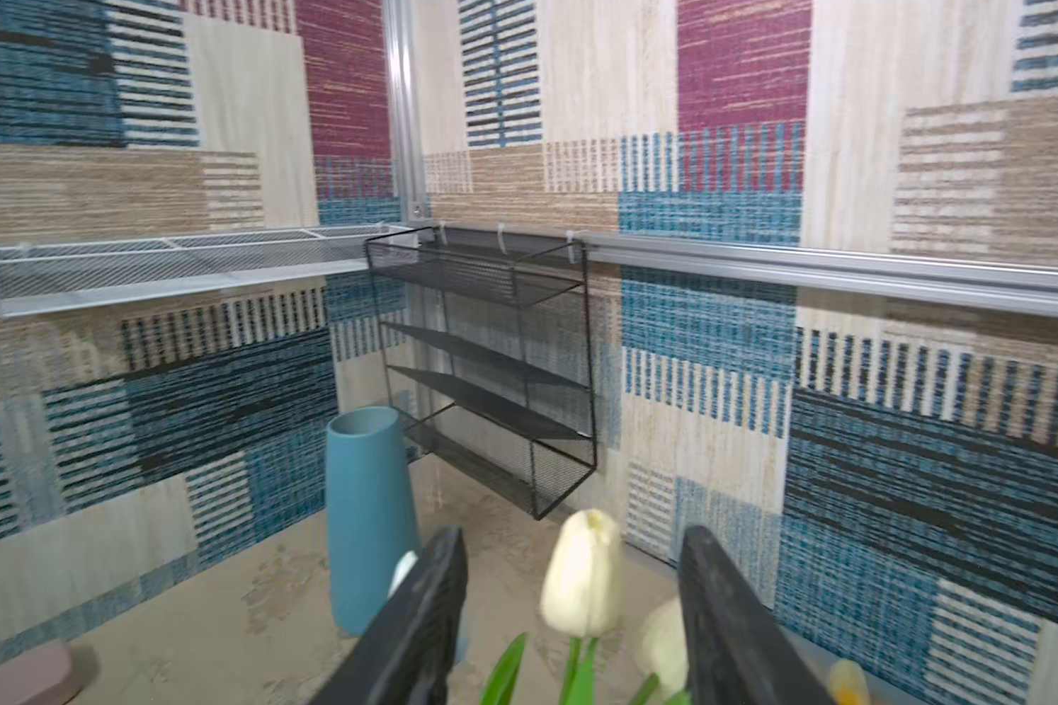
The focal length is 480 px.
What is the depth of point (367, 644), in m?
0.065
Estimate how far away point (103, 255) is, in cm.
53.2
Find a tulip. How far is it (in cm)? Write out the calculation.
Pixel: (578, 606)
Edge pixels: (548, 569), (619, 578)
Apparent size = √((619 - 548)² + (578 - 569)²) = 72 px
Real size ≈ 2.9 cm
Depth = focal length × real size / apparent size = 480 × 2.9 / 72 = 19.3 cm
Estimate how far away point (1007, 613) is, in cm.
41.8
